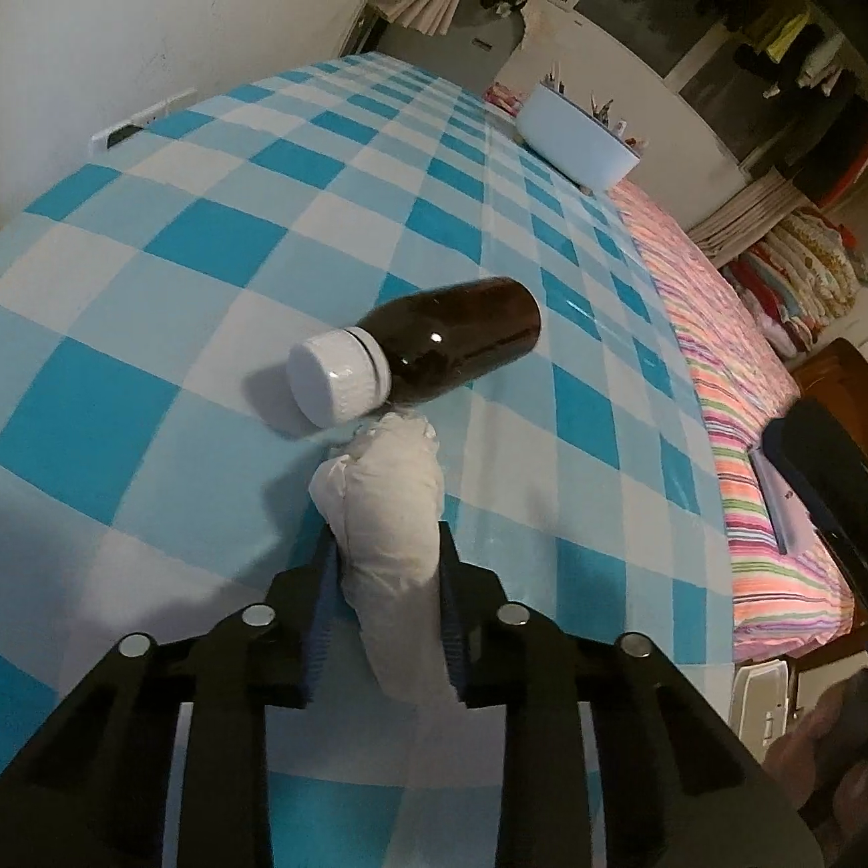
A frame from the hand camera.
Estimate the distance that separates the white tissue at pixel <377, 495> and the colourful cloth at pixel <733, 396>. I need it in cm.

58.0 centimeters

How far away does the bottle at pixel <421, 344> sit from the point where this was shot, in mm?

142 millimeters

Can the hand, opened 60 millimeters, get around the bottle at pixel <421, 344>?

Yes

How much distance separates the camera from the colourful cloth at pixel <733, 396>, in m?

0.412 meters

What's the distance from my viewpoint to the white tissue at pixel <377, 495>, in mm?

109 millimeters

